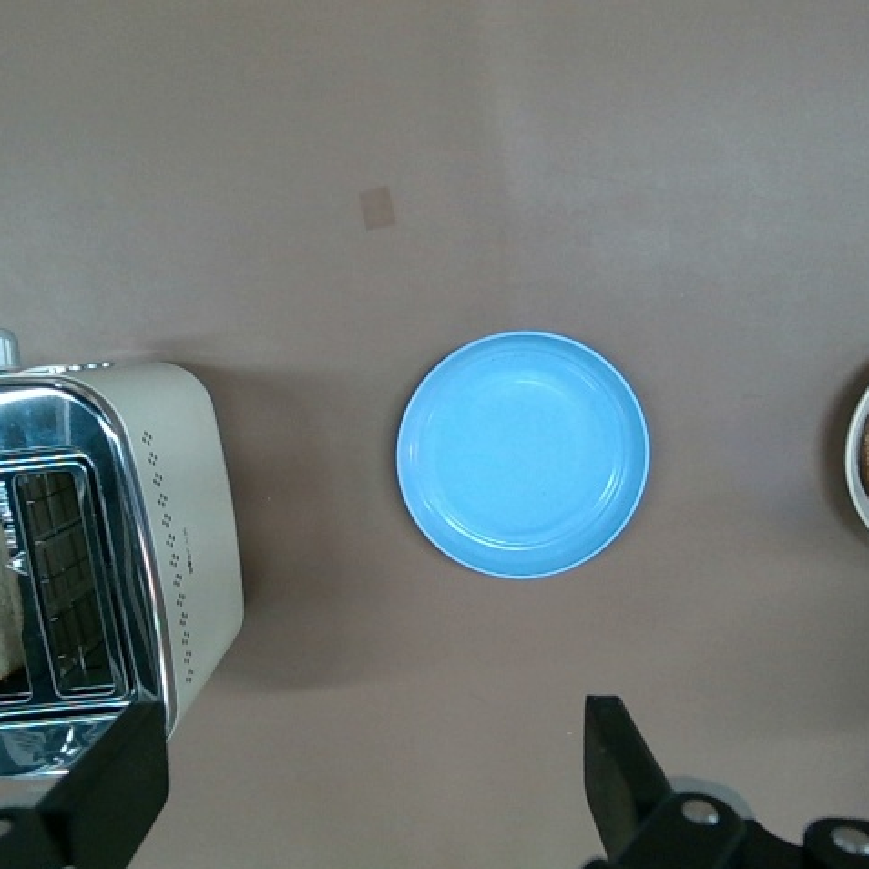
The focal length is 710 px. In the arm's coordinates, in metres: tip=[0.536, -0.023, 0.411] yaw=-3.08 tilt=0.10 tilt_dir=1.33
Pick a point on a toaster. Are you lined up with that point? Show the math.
Toaster: pixel (93, 460)
Going straight down, the gripper lands at: (427, 429)
Gap right in the image ≈ -0.185 m
Gap up in the image ≈ 0.013 m (measured parallel to the ground, though from here the point appears below the landing spot)
Image right, in the arm's axes = (cos(yaw), sin(yaw)) = (cos(-3.08), sin(-3.08)) = (-0.998, -0.062)
Image up, in the arm's axes = (-sin(yaw), cos(yaw)) = (0.062, -0.998)
Move = gap right × image right + gap up × image up = -0.185 × (-0.998, -0.062) + 0.013 × (0.062, -0.998) = (0.185, -0.002) m
Target = tip + move = (0.536, -0.023) + (0.185, -0.002) = (0.721, -0.025) m
Length of the move = √(0.185² + (-0.002)²) = 0.185 m
Lined up (within 0.02 m)? 0.185 ≥ 0.02, so no
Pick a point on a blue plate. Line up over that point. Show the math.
Blue plate: pixel (521, 460)
Going straight down, the gripper lands at: (427, 429)
Gap right in the image ≈ 0.076 m
Gap up in the image ≈ -0.027 m
Image right, in the arm's axes = (cos(yaw), sin(yaw)) = (cos(-3.08), sin(-3.08)) = (-0.998, -0.062)
Image up, in the arm's axes = (-sin(yaw), cos(yaw)) = (0.062, -0.998)
Move = gap right × image right + gap up × image up = 0.076 × (-0.998, -0.062) + (-0.027) × (0.062, -0.998) = (-0.078, 0.022) m
Target = tip + move = (0.536, -0.023) + (-0.078, 0.022) = (0.458, -0.001) m
Length of the move = √((-0.078)² + 0.022²) = 0.081 m
Lined up to begin with (within 0.02 m)? 0.081 ≥ 0.02, so no
